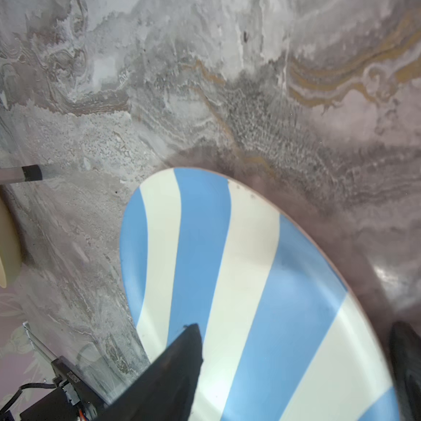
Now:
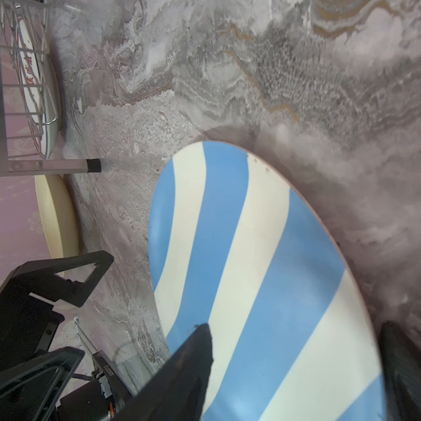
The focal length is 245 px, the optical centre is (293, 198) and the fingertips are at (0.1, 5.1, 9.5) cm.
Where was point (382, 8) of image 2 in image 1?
[359, 91]
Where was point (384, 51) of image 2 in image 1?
[360, 132]
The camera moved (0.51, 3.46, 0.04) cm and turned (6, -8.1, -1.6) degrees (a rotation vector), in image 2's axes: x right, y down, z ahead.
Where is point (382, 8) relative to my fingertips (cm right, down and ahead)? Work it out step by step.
Match in image 1: (359, 91)
Lens distortion: small
Without the rotation = (359, 91) rotated by (-6, 8.1, 1.6) degrees = (397, 118)
Parallax in y = 118 - 8 = 110 px
Pixels from centre = 118 - 198 = -80 px
Depth = (focal length * move down - pixels from centre * move ahead) / parallax = (245 * 3.46 - (-80) * 0.04) / 110 = (847.7 - (-3.2)) / 110 = 850.9 / 110 = 7.7 cm
Right of the camera ≈ 2.8 cm
Down from the camera ≈ -5.6 cm
From the fingertips = (right, down, depth) - fingertips = (2.8, -5.6, 7.7) - (0.1, 5.1, 9.5) = (2.7, -10.7, -1.8) cm
Between the fingers? no
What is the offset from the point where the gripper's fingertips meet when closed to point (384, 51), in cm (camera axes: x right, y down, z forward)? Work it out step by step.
Match in image 1: (360, 132)
Lens distortion: small
Without the rotation = (360, 132) rotated by (-6, 8.1, 1.6) degrees = (399, 159)
Parallax in y = 159 - 51 = 108 px
Pixels from centre = 159 - 198 = -39 px
Depth = (focal length * move down - pixels from centre * move ahead) / parallax = (245 * 3.46 - (-39) * 0.04) / 108 = (847.7 - (-1.56)) / 108 = 849.26 / 108 = 7.9 cm
Right of the camera ≈ 2.9 cm
Down from the camera ≈ -4.4 cm
From the fingertips = (right, down, depth) - fingertips = (2.9, -4.4, 7.9) - (0.1, 5.1, 9.5) = (2.8, -9.5, -1.6) cm
Between the fingers? no
